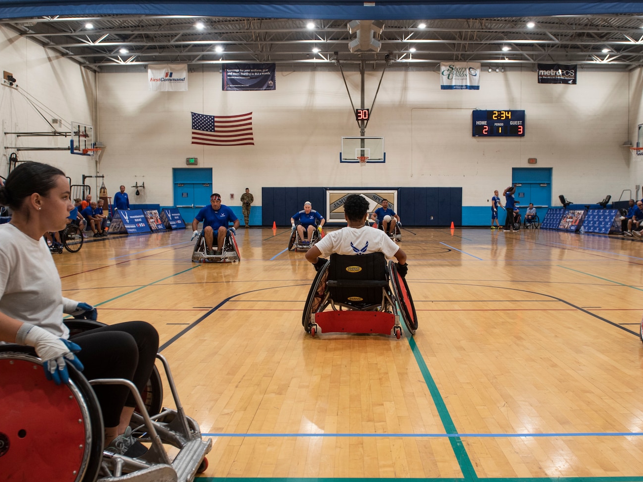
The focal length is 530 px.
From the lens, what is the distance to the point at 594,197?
2432 centimetres

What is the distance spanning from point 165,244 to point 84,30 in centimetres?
976

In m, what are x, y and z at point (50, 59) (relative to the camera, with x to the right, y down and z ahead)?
(-10.58, -7.10, 21.43)

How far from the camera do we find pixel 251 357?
4284 mm

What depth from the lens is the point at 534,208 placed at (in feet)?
79.7

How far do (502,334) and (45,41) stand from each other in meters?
22.0

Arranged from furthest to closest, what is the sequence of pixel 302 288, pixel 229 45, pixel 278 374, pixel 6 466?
pixel 229 45 → pixel 302 288 → pixel 278 374 → pixel 6 466

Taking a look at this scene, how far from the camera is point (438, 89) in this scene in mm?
24180

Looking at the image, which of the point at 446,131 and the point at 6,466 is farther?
the point at 446,131

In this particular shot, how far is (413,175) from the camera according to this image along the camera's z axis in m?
24.5

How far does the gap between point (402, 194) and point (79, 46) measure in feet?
47.7

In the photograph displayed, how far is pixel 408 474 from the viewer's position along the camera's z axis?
2.33m

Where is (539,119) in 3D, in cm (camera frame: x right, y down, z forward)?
(1002, -559, 2408)

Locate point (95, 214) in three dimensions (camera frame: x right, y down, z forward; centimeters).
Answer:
(-805, -95, 1942)

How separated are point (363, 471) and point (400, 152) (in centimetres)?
2286

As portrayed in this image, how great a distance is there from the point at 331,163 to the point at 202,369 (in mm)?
21092

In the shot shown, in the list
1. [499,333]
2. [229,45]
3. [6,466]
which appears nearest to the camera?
[6,466]

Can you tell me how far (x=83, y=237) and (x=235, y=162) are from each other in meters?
10.4

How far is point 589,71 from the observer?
2425cm

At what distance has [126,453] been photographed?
2221 mm

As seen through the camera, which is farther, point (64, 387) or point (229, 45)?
point (229, 45)

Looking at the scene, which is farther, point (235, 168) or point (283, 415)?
point (235, 168)

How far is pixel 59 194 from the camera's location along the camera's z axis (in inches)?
82.3
